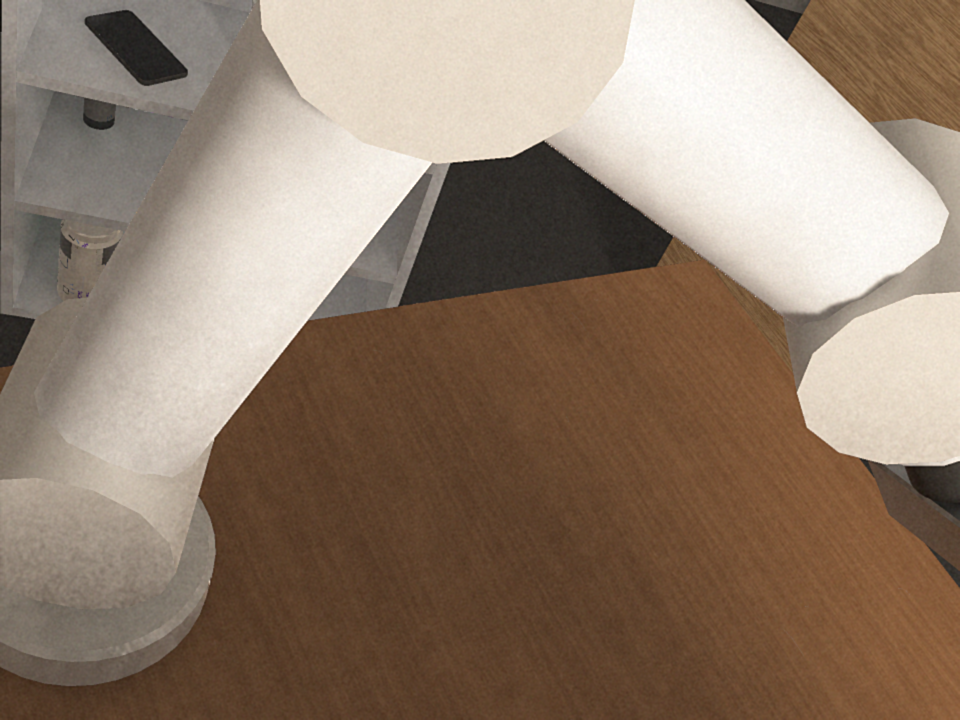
With the surface at (324, 19) as zero, what's the depth of the surface at (638, 245)?
A) 216 in
B) 127 in
C) 44 in
D) 75 in
Answer: D
With the surface at (905, 471) as zero, what's the depth of the surface at (212, 493)?
A) 5 in
B) 3 in
Answer: A
How far from the camera would you say the surface at (318, 644) is?
A) 25 in
B) 53 in
C) 6 in
D) 12 in
Answer: A
How much distance separates the camera from the surface at (633, 455)?
A) 67 in
B) 141 in
C) 294 in
D) 32 in
Answer: D
Give me the range from the camera to the surface at (232, 694).
A) 40 in
B) 14 in
C) 9 in
D) 24 in
Answer: D
Using depth, how far is the surface at (232, 694) from the surface at (638, 245)?
A) 47 in
B) 33 in
C) 67 in
D) 23 in
Answer: C
Now find how far the surface at (318, 644) is from the surface at (905, 471).
A) 28 in
B) 13 in
Answer: B
